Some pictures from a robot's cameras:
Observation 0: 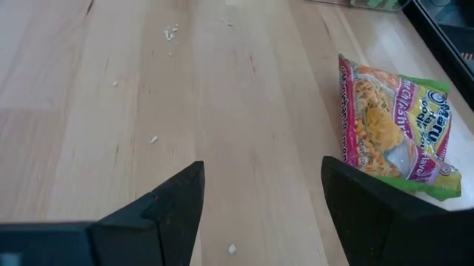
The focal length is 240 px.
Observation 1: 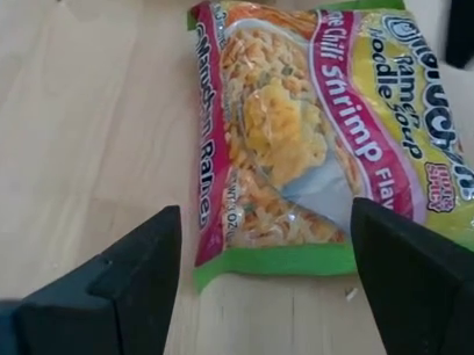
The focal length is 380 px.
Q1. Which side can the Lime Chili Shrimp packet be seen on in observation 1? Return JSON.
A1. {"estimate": "right"}

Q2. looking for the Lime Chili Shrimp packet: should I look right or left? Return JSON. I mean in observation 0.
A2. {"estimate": "right"}

